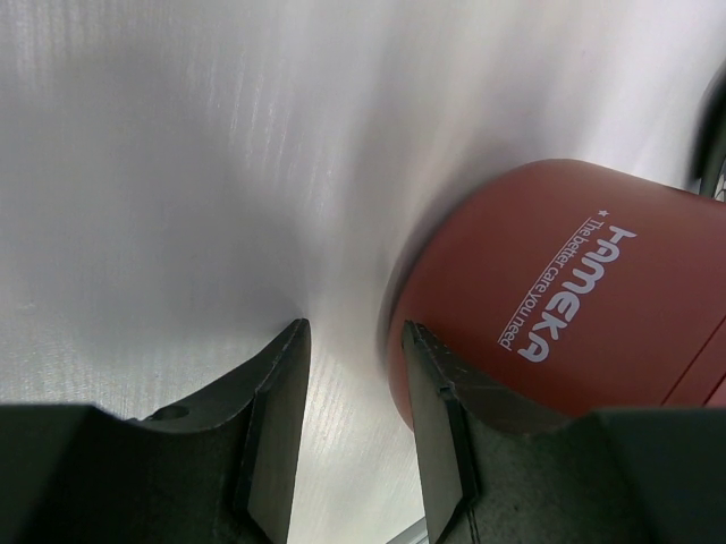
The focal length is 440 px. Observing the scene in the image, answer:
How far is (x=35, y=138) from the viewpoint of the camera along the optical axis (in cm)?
7.9

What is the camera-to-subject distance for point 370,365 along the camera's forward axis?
18.7cm

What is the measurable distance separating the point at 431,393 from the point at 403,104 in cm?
8.5

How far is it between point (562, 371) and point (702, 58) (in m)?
0.27

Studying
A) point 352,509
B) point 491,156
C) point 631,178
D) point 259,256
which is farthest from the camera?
point 352,509

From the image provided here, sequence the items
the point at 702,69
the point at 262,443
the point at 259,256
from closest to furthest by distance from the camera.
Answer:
1. the point at 262,443
2. the point at 259,256
3. the point at 702,69

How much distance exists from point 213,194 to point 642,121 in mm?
260

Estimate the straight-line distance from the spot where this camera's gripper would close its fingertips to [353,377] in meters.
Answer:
0.04

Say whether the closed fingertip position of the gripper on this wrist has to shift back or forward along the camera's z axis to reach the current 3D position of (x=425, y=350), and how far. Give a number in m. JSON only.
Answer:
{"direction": "back", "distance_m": 0.034}

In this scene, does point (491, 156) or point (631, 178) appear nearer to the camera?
point (631, 178)

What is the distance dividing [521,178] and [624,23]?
10.1cm

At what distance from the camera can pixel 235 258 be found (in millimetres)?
118

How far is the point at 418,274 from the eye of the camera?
159mm

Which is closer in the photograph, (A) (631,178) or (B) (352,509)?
(A) (631,178)

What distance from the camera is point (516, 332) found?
127 millimetres

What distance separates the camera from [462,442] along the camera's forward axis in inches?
2.74

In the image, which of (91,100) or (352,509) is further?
(352,509)

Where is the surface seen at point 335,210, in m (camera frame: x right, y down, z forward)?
(-0.009, -0.020, 0.134)

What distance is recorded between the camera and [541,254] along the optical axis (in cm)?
13.4

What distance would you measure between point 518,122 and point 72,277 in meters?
0.16

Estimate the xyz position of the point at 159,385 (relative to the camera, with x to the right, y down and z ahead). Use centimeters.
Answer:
(-5.7, 3.0, 12.1)

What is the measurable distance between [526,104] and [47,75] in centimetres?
15.7

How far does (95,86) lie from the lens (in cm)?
8.1

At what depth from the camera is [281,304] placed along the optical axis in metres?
0.14

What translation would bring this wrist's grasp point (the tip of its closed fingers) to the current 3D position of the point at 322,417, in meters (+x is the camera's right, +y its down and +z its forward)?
(-0.015, 0.039, 0.033)

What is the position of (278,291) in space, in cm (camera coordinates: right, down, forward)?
(-2.6, 0.5, 13.4)

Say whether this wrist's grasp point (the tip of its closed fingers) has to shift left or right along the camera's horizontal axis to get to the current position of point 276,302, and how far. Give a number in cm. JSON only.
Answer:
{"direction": "left", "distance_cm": 2.5}
